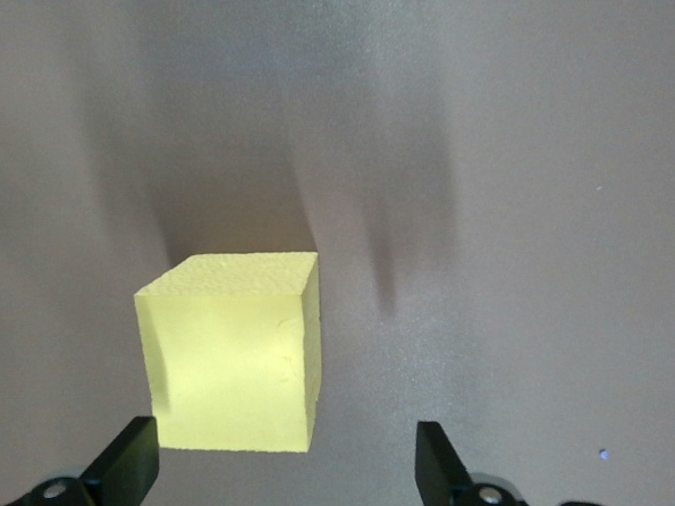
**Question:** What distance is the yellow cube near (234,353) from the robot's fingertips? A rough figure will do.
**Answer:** ~4 cm

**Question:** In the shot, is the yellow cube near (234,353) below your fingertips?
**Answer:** no

